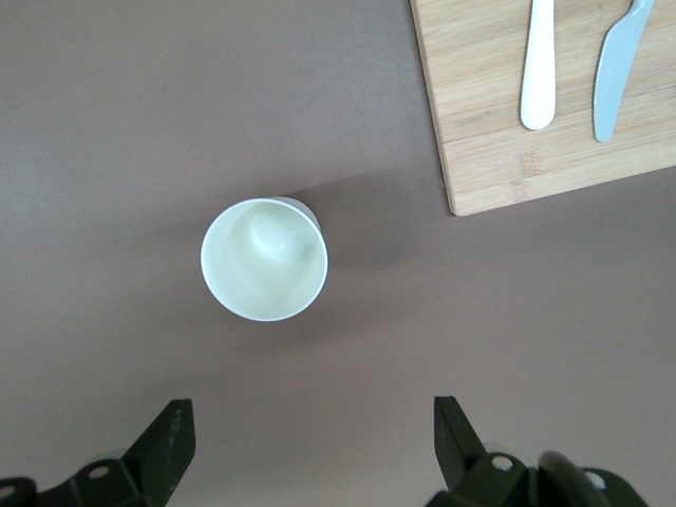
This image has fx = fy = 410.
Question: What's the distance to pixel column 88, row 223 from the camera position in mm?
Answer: 320

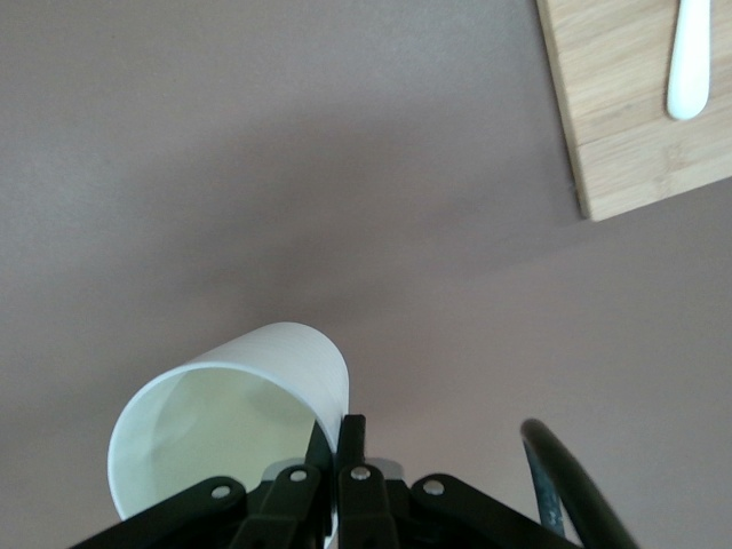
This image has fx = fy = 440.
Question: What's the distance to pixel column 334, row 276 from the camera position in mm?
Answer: 333

